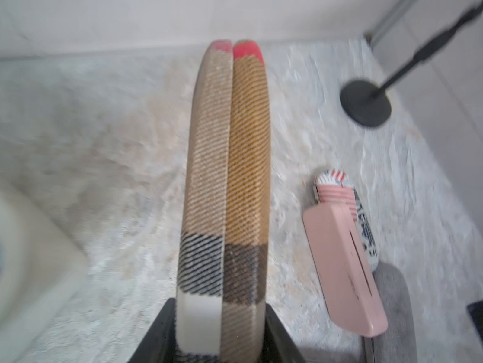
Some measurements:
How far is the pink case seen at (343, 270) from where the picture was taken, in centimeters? 26.7 cm.
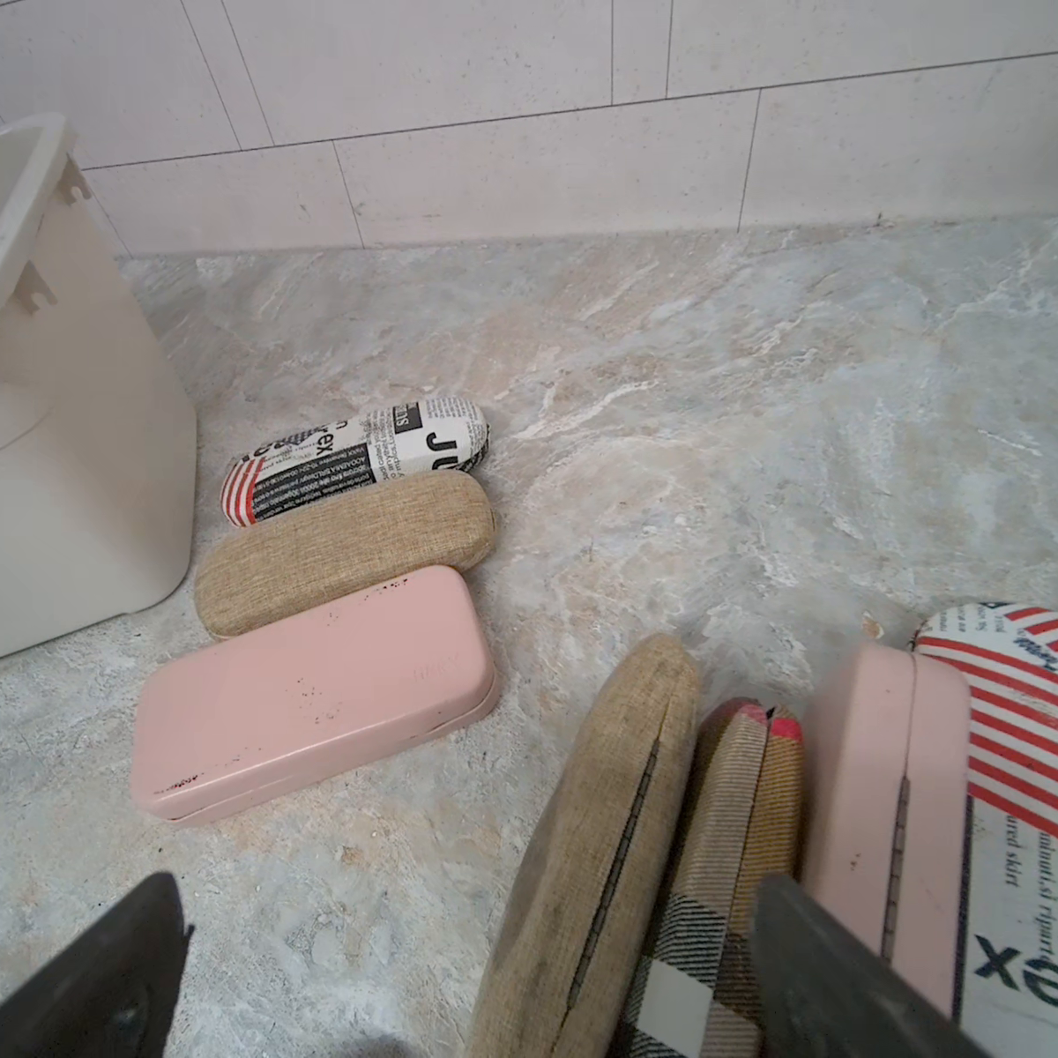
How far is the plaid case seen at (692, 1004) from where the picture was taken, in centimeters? 15.4 cm.
